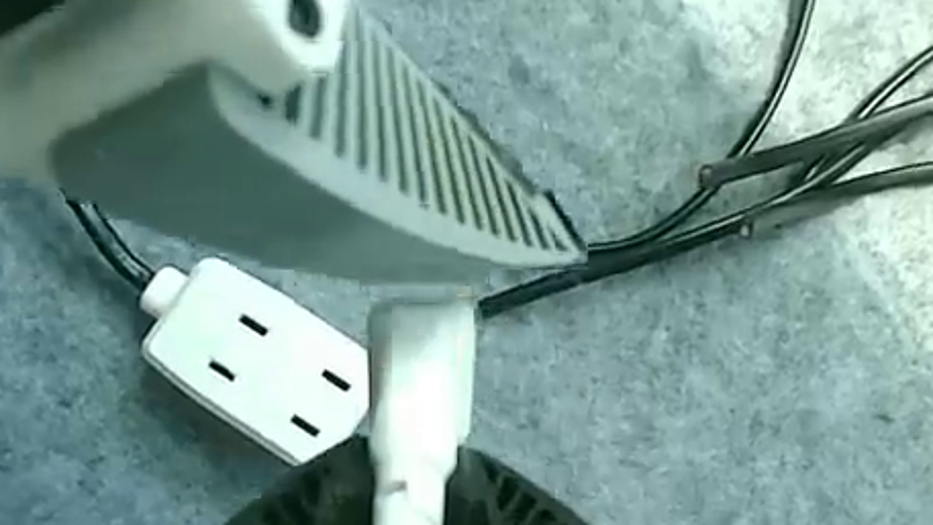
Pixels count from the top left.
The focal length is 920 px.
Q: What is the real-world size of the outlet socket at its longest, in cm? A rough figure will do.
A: My estimate is 5 centimeters.
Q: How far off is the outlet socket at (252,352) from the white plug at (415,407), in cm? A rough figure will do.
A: 9 centimeters
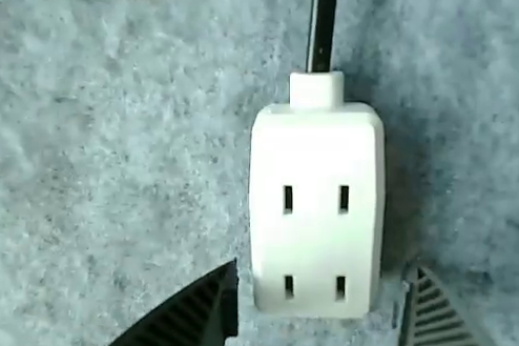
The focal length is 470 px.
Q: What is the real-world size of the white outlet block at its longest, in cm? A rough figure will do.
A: My estimate is 6 centimeters.
